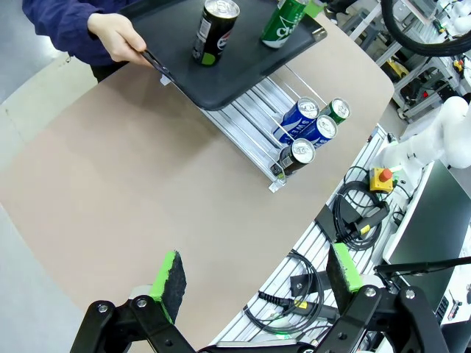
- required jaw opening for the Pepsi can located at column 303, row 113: 4.7 cm
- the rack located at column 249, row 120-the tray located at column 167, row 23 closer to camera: The tray
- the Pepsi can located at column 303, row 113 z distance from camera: 50.8 cm
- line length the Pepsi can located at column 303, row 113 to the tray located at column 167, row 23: 33.6 cm
